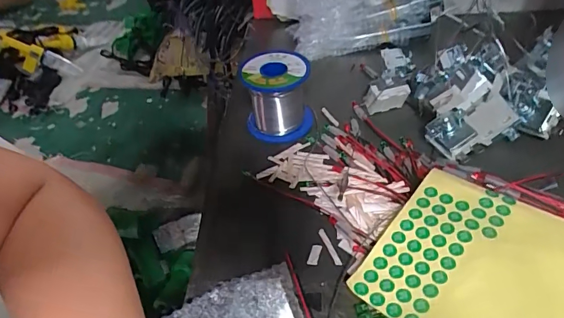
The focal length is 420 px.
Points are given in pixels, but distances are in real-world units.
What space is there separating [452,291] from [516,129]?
18.5 centimetres

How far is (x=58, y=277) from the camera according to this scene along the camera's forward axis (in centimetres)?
22.8

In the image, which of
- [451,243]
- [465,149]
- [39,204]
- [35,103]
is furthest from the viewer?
[35,103]

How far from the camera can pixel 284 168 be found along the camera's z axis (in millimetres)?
374

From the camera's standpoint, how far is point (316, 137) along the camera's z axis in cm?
40.1

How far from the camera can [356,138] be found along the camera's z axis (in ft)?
1.287

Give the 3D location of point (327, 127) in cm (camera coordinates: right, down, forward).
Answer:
(4.4, -3.0, 40.9)

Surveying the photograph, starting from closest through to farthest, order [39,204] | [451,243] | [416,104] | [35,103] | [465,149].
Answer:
[39,204] < [451,243] < [465,149] < [416,104] < [35,103]

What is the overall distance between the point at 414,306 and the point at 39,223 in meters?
0.232

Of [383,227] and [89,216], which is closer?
[89,216]

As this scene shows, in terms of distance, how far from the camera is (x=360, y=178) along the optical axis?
354 mm

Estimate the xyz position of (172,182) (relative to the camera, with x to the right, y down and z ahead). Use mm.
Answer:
(-379, 80, 1449)

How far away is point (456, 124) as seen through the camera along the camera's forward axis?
0.370m

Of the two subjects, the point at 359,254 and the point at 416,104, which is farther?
the point at 416,104

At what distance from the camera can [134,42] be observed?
8.369 feet

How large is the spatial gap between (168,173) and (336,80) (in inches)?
50.19

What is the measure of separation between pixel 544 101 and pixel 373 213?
19.2 centimetres

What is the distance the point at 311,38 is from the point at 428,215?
310 mm

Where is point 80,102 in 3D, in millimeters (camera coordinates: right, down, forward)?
(-958, -269, 1986)

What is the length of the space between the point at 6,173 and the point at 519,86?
418mm

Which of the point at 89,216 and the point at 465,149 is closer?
the point at 89,216

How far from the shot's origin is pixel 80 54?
223.3 cm

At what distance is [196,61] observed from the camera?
1.072 metres
